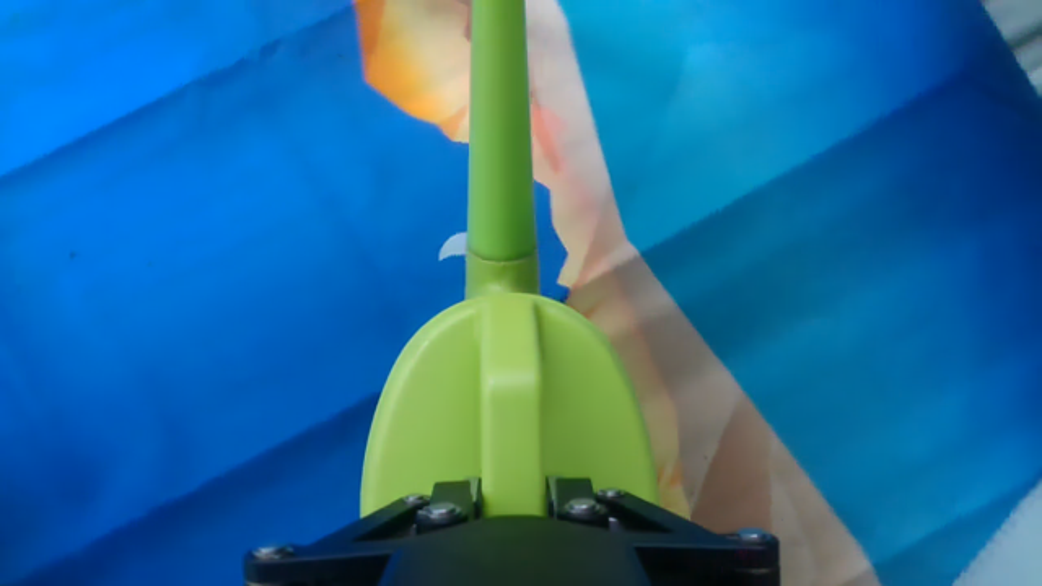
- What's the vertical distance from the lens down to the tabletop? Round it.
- The camera is at 0.46 m.
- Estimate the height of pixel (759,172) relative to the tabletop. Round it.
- Its height is 0.00 m.
